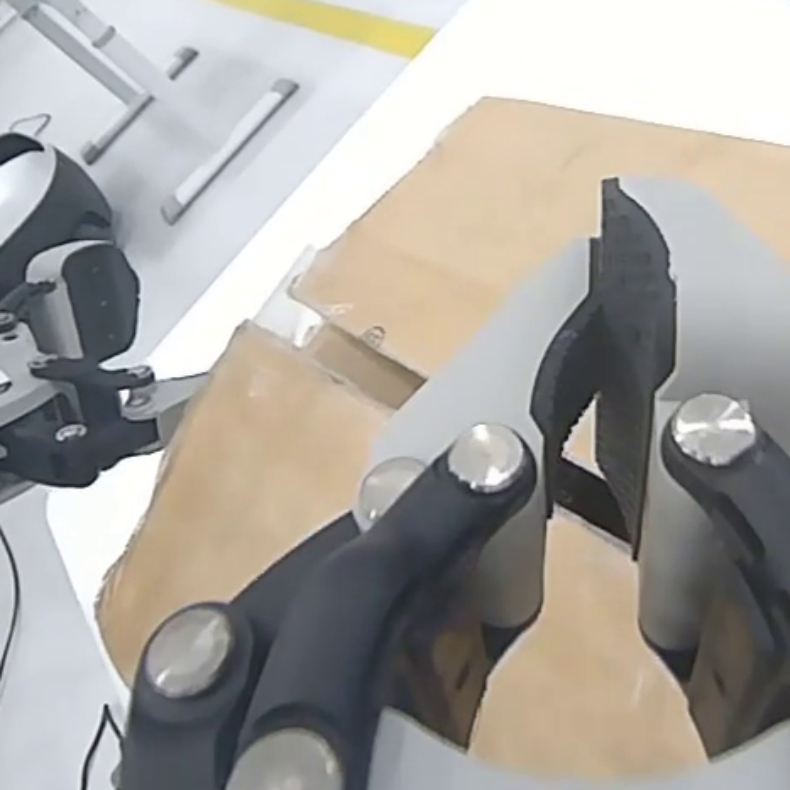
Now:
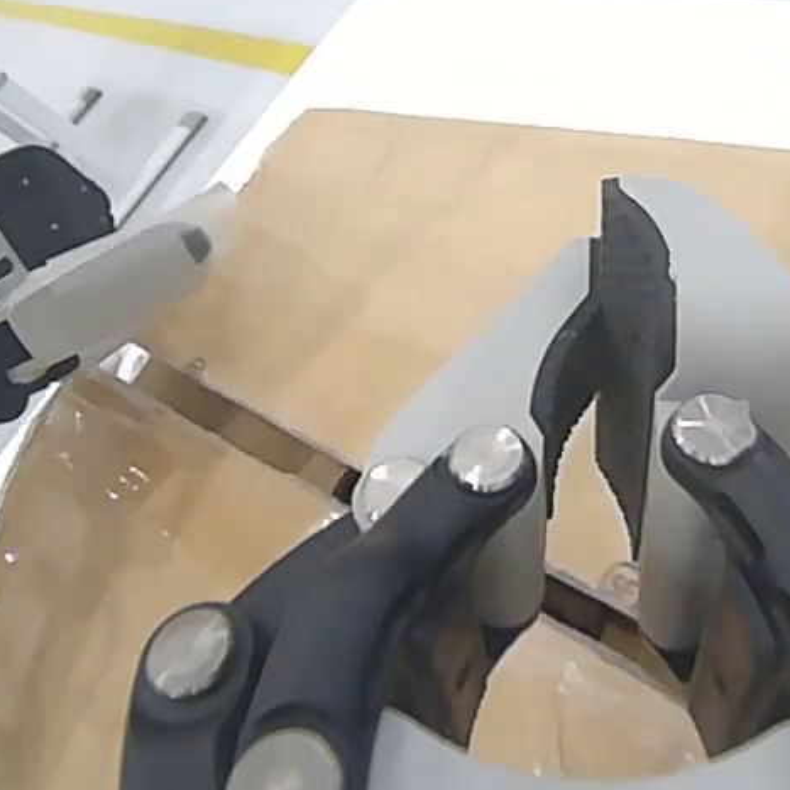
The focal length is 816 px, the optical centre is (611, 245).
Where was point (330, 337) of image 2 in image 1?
hidden
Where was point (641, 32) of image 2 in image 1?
[784, 43]
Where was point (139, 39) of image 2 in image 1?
[238, 3]
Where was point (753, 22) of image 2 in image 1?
out of view
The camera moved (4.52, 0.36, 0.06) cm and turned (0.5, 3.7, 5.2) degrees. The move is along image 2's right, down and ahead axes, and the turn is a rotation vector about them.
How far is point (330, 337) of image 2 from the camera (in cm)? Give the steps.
Same point in image 1: hidden, so can't triangulate
Estimated depth ≈ 25.0 cm
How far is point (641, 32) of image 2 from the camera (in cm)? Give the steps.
Same point in image 1: (784, 43)
Lens distortion: small
Corrected for the turn = (784, 43) rotated by (-0.5, -3.7, -5.2) degrees = (711, 40)
Parallax in x = 711 − 641 = 70 px
Pixels from centre = 711 − 611 = 100 px
Depth = (focal length × move right − pixels from centre × move ahead) ÷ parallax = (816 × 4.52 − 100 × 0.06) ÷ 70 = (3688.32 − 6) ÷ 70 = 3682.32 ÷ 70 = 52.6 cm
